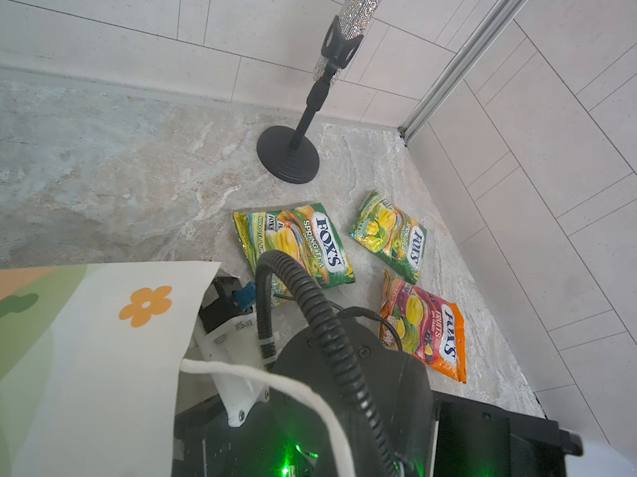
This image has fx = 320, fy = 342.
Q1. Who's farther from the camera here, the surface at x=559, y=106 or the surface at x=319, y=431? Answer in a sentence.
A1. That would be the surface at x=559, y=106.

Q2. Need depth of the surface at x=383, y=105 from the camera. [cm] Tell me briefly.
A2. Depth: 73.3 centimetres.

Q3. Find the distance between the surface at x=472, y=330 and the surface at x=264, y=80. [cm] Answer in a sentence.
A3. It's about 56.7 centimetres.

Q4. i need the depth for the surface at x=264, y=80
[cm] Answer in a sentence.
A4. The surface at x=264, y=80 sits about 58.2 centimetres away.

